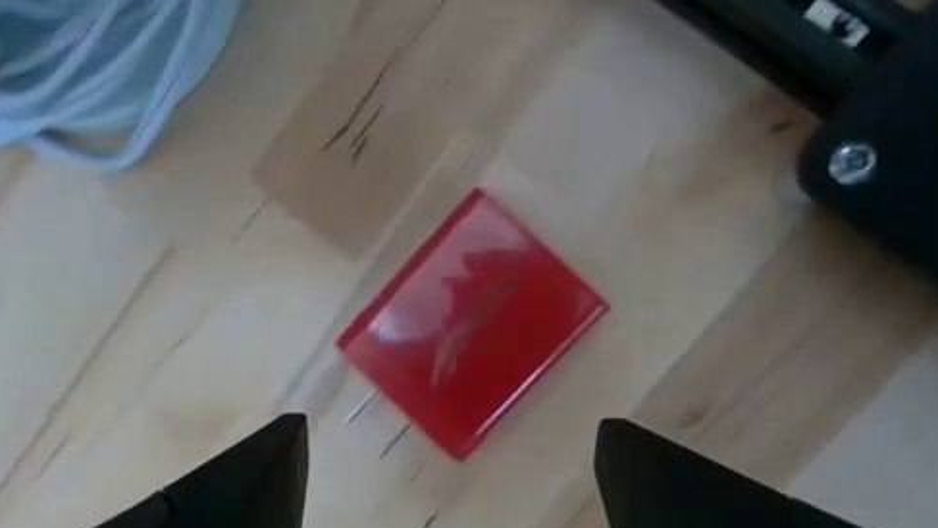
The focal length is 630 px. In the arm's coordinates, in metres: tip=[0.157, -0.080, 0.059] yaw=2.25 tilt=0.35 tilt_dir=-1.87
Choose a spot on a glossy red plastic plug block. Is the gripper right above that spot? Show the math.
Glossy red plastic plug block: at (482, 311)
Where the gripper would land: (479, 390)
Error right in the image ≈ 0.001 m
Error up in the image ≈ 0.021 m
Image right, in the arm's axes = (cos(yaw), sin(yaw)) = (cos(2.25), sin(2.25)) = (-0.628, 0.778)
Image up, in the arm's axes = (-sin(yaw), cos(yaw)) = (-0.778, -0.628)
Move = error right × image right + error up × image up = 0.001 × (-0.628, 0.778) + 0.021 × (-0.778, -0.628) = (-0.017, -0.012) m
Target = tip + move = (0.157, -0.080) + (-0.017, -0.012) = (0.140, -0.092) m
Length of the move = √((-0.017)² + (-0.012)²) = 0.021 m
Lined up (within 0.02 m)? 0.021 ≥ 0.02, so no
